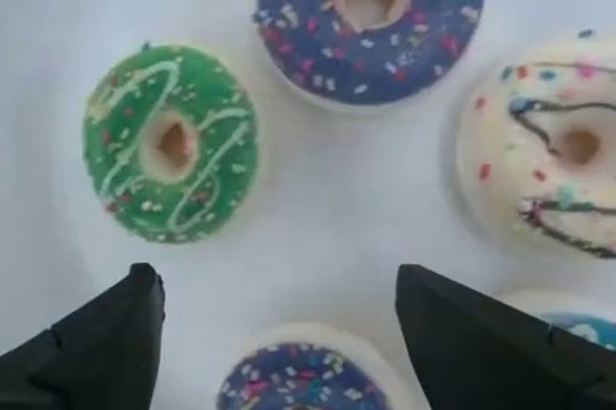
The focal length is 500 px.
Q1. What's the left-right separation from the fingertips to the donut at (370,0) in m?
A1. 0.018m right

Q2. up or down, gripper frame, gripper line to the donut at (370,0), how far
[a] 0.058m down
[b] 0.058m up
A2. [b]

Q3. What is the remaining forward travel for the fingers to reach the donut at (370,0) in m?
A3. 0.017m

